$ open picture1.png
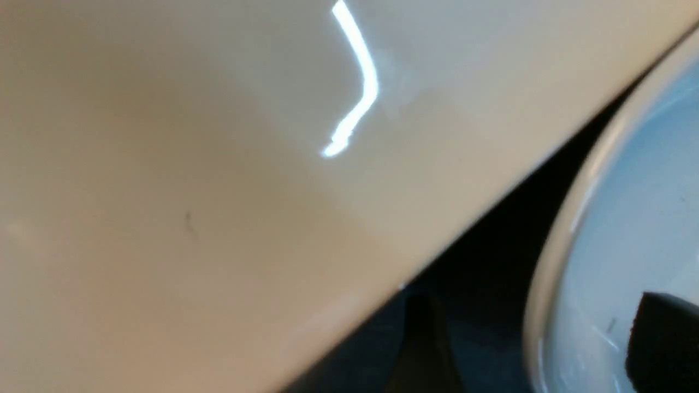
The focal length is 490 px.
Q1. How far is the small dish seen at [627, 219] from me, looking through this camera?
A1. 5.7 inches

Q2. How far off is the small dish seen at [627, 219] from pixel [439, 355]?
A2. 3.5 inches

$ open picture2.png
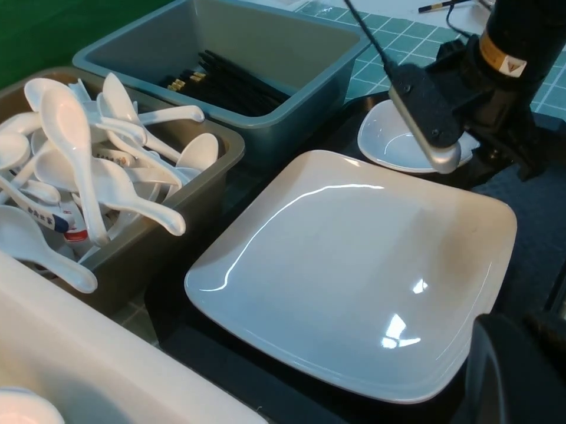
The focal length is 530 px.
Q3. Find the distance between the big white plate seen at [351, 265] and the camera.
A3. 18.9 inches

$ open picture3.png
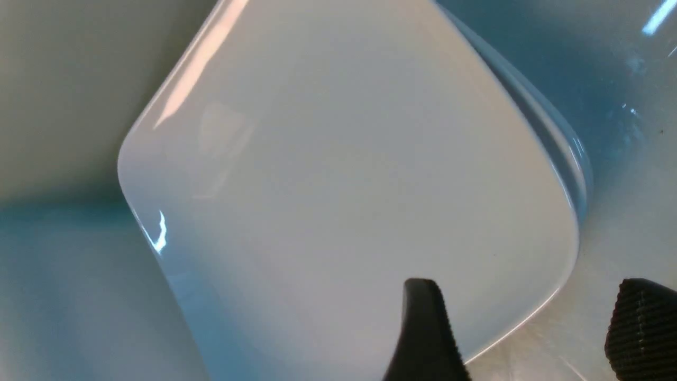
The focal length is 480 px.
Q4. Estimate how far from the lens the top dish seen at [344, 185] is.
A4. 10.1 inches

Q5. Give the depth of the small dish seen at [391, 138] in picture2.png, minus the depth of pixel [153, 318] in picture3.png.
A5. 11.4 inches

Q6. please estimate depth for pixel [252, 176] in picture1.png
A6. 4.0 inches

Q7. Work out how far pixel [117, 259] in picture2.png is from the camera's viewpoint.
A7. 16.6 inches

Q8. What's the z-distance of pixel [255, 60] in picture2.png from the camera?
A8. 29.5 inches

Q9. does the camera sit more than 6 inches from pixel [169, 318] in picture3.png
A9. yes

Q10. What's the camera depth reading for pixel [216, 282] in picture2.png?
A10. 18.5 inches

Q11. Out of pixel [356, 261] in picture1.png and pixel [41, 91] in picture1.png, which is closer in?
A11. pixel [41, 91] in picture1.png

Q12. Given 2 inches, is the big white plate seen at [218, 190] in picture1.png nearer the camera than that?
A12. no

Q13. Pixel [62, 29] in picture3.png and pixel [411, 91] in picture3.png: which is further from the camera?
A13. pixel [62, 29] in picture3.png

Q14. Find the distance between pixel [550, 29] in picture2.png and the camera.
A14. 13.7 inches

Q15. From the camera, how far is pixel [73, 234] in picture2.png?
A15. 17.9 inches

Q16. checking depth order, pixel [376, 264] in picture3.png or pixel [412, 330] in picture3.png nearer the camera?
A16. pixel [412, 330] in picture3.png

